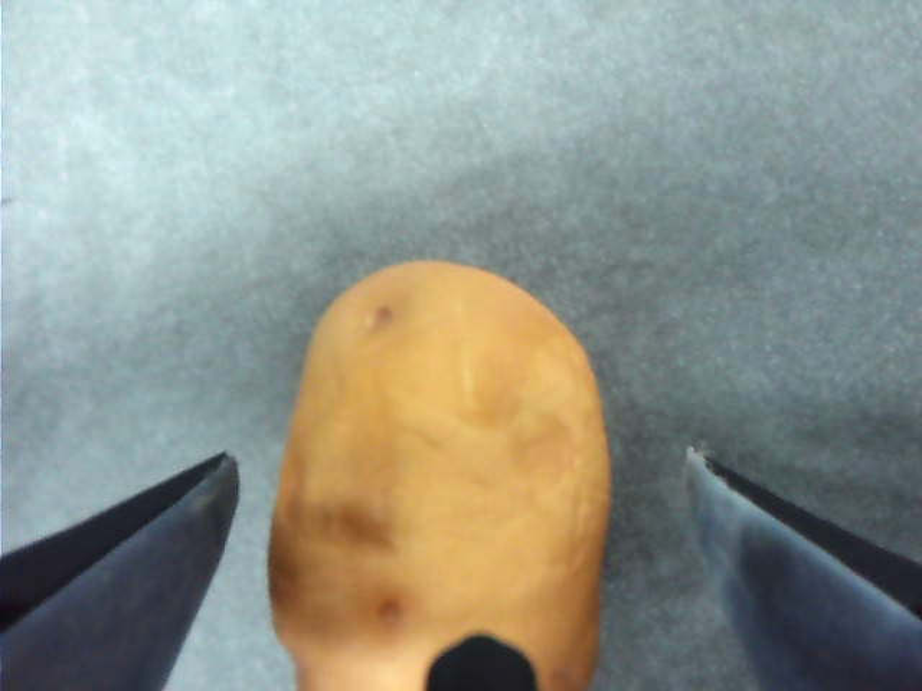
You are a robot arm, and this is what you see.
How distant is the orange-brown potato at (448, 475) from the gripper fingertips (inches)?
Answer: 1.5
